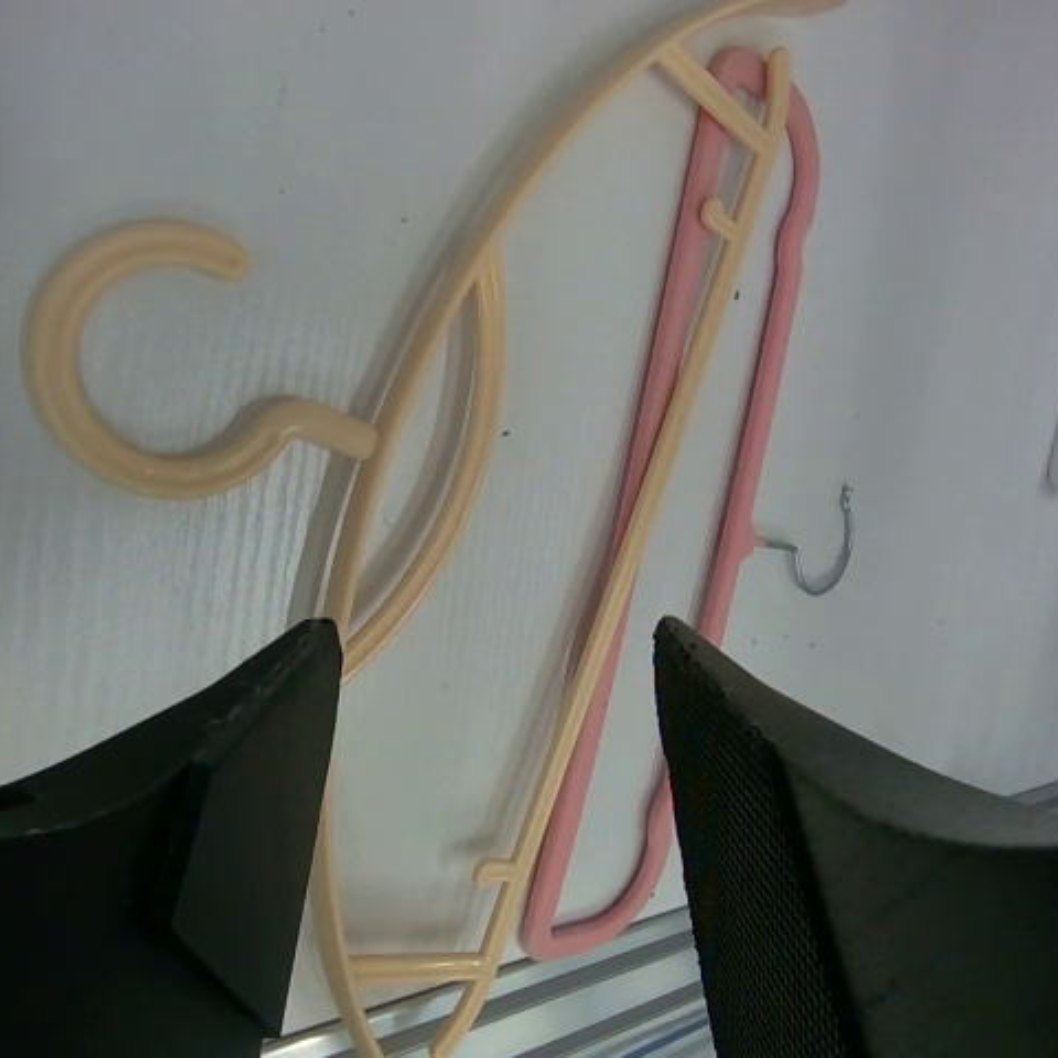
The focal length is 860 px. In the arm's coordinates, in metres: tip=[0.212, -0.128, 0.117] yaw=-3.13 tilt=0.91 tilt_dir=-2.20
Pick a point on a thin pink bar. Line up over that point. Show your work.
Thin pink bar: at (739, 67)
Where the gripper would land: (261, 546)
Offset right in the picture ≈ 0.179 m
Offset up in the picture ≈ 0.149 m
Picture right, in the arm's axes = (cos(yaw), sin(yaw)) = (cos(-3.13), sin(-3.13)) = (-1.000, -0.012)
Picture up, in the arm's axes = (-sin(yaw), cos(yaw)) = (0.012, -1.000)
Move = offset right × picture right + offset up × picture up = 0.179 × (-1.000, -0.012) + 0.149 × (0.012, -1.000) = (-0.177, -0.151) m
Target = tip + move = (0.212, -0.128) + (-0.177, -0.151) = (0.035, -0.279) m
Distance to move = √((-0.177)² + (-0.151)²) = 0.233 m
Already lined up (within 0.02 m)? 0.233 ≥ 0.02, so no
